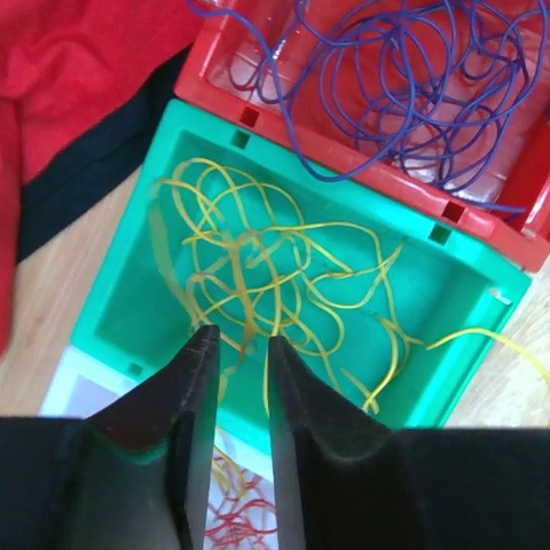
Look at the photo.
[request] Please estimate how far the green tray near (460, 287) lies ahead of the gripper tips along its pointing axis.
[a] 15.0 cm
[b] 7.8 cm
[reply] b
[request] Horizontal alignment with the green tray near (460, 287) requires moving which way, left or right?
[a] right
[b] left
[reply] a
